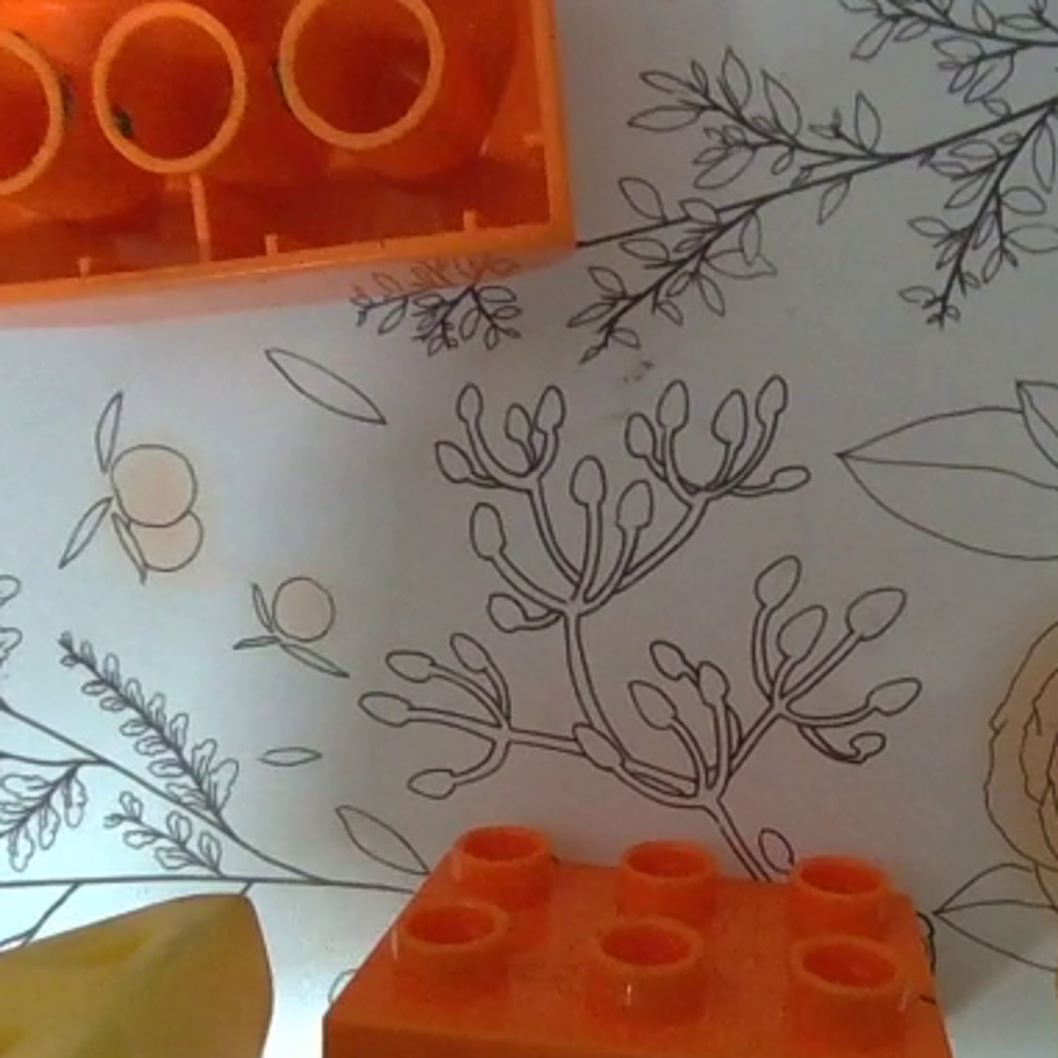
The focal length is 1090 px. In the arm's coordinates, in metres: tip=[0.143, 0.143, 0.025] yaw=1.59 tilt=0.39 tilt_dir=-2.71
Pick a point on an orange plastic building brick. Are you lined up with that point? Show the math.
Orange plastic building brick: pixel (653, 1026)
Where the gripper would land: (666, 939)
Gap right in the picture ≈ 0.001 m
Gap up in the picture ≈ 0.000 m
Picture right, in the arm's axes = (cos(yaw), sin(yaw)) = (cos(1.59), sin(1.59)) = (-0.019, 1.000)
Picture up, in the arm's axes = (-sin(yaw), cos(yaw)) = (-1.000, -0.019)
Move = gap right × picture right + gap up × picture up = 0.001 × (-0.019, 1.000) + 0.000 × (-1.000, -0.019) = (0.000, 0.001) m
New position = tip + move = (0.143, 0.143) + (0.000, 0.001) = (0.143, 0.144) m
Length of the move = √(0.000² + 0.001²) = 0.001 m
Lined up (within 0.02 m)? 0.001 < 0.02, so yes
